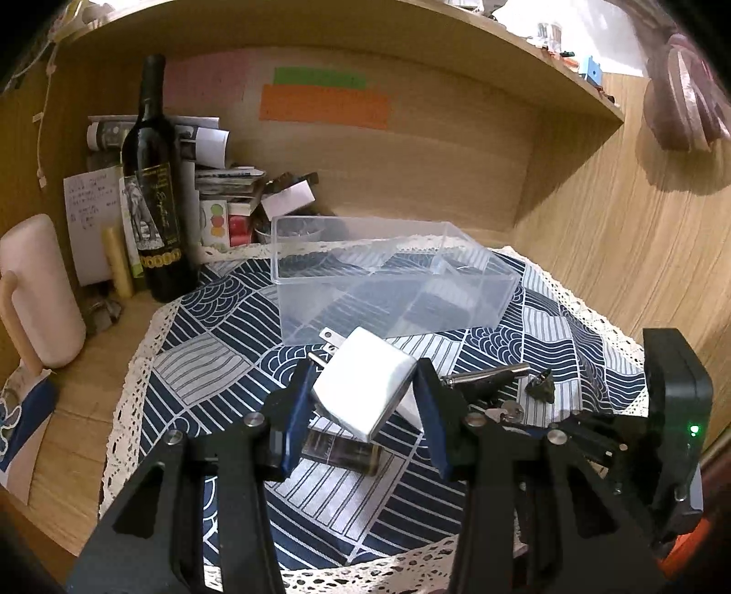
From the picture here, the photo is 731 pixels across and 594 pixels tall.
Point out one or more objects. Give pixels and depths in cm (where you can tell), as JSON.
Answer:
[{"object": "clear plastic box", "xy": [388, 278]}, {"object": "shelf", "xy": [457, 41]}, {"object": "white plug charger", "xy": [360, 388], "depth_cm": 9.9}, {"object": "wine bottle", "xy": [153, 182], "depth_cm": 20.5}, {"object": "pink jug", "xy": [36, 292]}]

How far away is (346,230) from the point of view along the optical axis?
37.1cm

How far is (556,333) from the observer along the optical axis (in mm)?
306

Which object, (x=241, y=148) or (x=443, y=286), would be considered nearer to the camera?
(x=443, y=286)

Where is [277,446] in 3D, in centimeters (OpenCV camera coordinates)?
(-2.5, 4.3, 6.9)

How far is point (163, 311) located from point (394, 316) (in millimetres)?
253

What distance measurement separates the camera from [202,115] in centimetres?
31.5

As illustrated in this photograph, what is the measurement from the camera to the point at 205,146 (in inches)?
10.12

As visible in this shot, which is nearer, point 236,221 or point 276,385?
point 276,385

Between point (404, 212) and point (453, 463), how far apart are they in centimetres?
47.1

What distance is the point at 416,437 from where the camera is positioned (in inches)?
7.32

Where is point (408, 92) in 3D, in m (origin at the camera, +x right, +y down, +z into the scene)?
(0.070, -0.330, 0.366)

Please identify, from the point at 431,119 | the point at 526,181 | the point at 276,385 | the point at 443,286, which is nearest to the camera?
the point at 276,385

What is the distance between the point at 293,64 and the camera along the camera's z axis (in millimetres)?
306

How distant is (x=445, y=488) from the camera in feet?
0.492

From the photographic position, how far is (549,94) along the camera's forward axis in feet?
0.924

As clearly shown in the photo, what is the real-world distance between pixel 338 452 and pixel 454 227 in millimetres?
331

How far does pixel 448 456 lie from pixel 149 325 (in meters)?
0.309
